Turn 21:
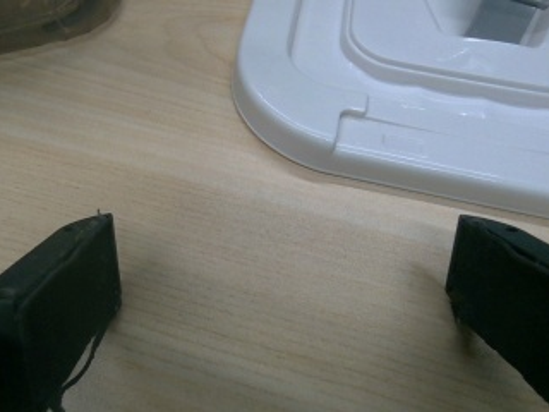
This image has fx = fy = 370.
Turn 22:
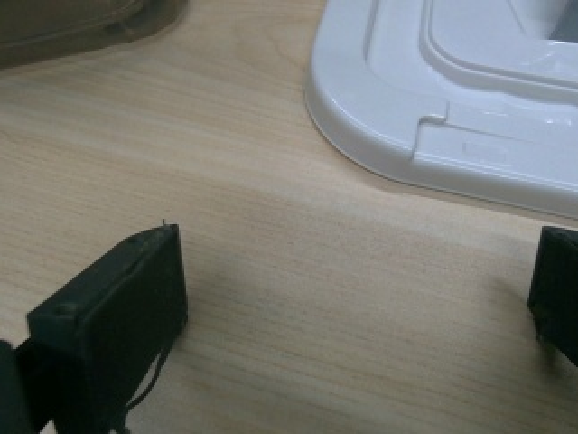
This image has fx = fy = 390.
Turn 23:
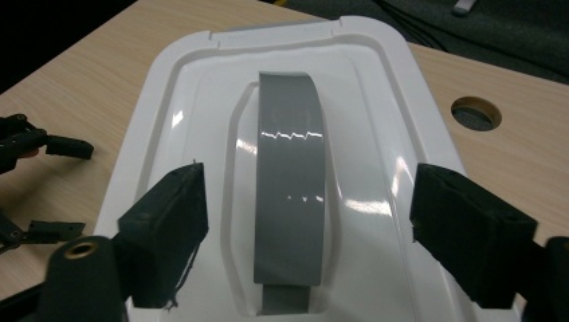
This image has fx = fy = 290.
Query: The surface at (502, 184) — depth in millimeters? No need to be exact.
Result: 264 mm
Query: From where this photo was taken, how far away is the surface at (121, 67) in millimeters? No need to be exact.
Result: 395 mm
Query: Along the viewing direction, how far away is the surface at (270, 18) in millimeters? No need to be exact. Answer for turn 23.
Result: 429 mm
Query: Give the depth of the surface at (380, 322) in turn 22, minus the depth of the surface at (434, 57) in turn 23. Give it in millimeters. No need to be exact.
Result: -263 mm
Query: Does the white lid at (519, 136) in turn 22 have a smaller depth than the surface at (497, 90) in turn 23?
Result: yes
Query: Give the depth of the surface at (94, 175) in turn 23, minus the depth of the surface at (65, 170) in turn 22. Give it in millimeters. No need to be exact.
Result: 180 mm
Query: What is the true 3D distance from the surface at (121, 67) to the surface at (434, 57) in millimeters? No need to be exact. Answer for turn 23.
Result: 408 mm
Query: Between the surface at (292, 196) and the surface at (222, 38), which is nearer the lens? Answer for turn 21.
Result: the surface at (292, 196)
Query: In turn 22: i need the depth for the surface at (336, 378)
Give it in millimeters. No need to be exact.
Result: 90 mm
